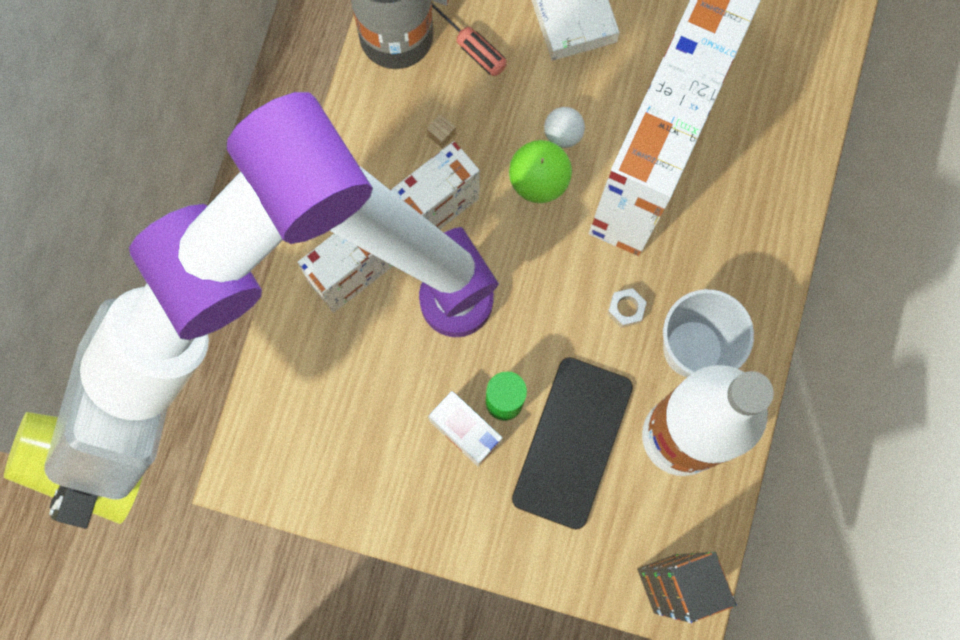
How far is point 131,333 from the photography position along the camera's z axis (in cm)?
75.5

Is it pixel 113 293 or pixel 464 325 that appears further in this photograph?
pixel 113 293

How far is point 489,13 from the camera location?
1.268 metres

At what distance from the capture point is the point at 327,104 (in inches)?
49.14

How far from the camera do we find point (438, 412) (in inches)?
44.96

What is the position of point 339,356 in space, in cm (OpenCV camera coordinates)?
(-13.5, 3.5, 119.8)

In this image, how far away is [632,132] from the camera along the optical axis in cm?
103.2

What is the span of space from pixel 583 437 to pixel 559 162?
26.2 cm

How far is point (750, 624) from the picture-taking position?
1839mm

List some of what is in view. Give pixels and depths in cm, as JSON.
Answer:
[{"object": "screwdriver", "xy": [478, 48], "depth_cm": 123.8}]

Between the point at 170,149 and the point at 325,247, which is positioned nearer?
the point at 325,247

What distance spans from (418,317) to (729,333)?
297mm

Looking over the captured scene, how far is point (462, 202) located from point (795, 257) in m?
0.331

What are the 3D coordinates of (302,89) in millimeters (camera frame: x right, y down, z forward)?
(-308, -400, 2163)

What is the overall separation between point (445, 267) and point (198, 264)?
0.297 meters

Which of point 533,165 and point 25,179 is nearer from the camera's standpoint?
point 533,165

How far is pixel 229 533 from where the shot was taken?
201.4 centimetres

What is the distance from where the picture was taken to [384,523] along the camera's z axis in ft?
3.831
